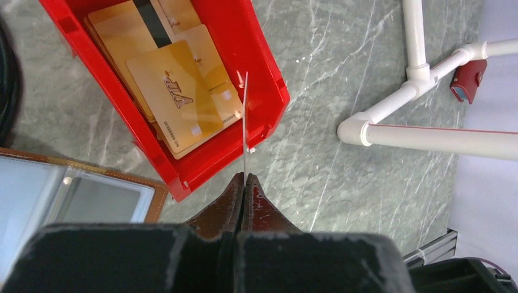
Estimate the card located at <164, 70>'s real width, not how big it looks in the image.
A. 5.3 cm
B. 8.7 cm
-> A.
Can you estimate how long the card located at <164, 70> is?
A. 4.0 cm
B. 8.5 cm
C. 1.9 cm
-> B.
